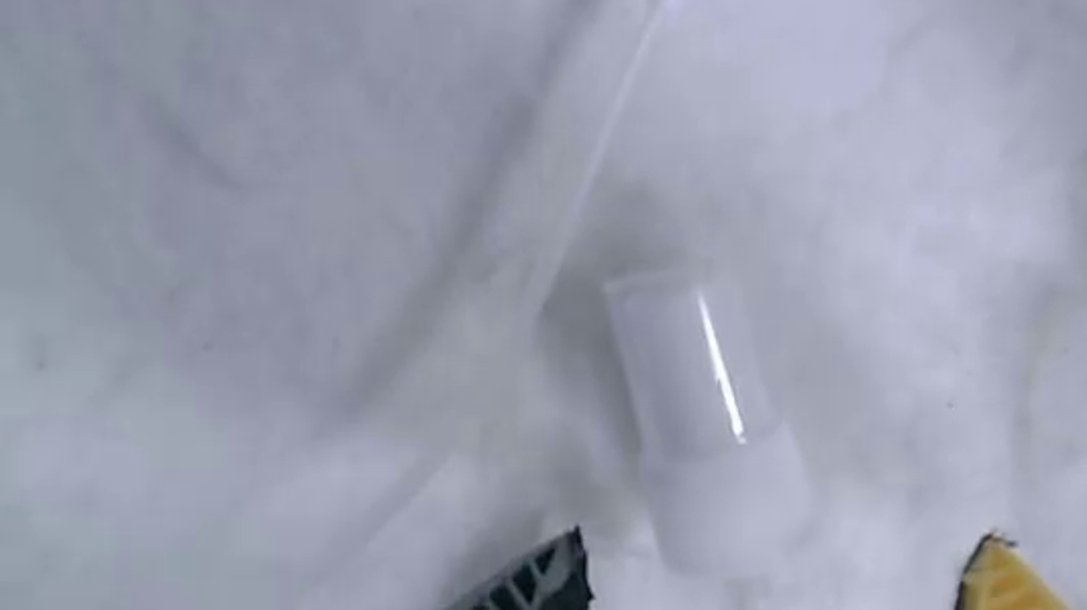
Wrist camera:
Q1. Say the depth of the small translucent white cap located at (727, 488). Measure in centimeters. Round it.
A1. 14 cm

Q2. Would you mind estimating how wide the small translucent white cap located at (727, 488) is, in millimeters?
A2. 21 mm

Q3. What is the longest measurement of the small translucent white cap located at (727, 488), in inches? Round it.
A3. 2 in

